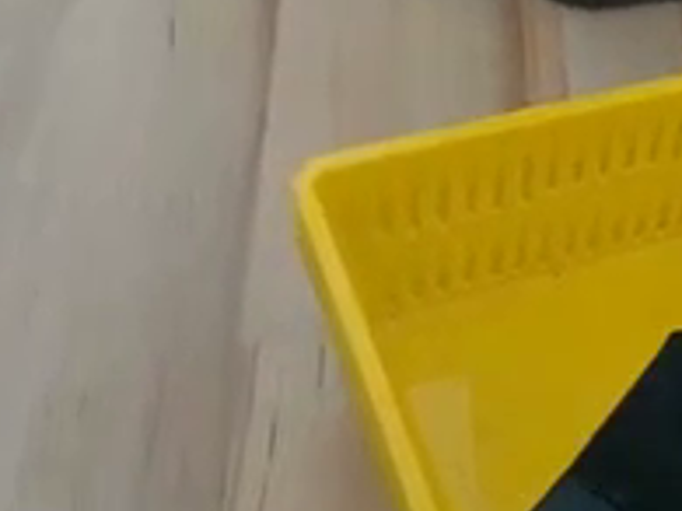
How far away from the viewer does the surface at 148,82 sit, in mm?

359 mm.

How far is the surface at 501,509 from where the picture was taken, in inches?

10.8 in.

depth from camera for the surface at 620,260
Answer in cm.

31.2 cm.

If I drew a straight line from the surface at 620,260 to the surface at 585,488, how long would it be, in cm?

24.8 cm.

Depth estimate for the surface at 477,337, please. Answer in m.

0.300 m.

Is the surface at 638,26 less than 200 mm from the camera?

No.

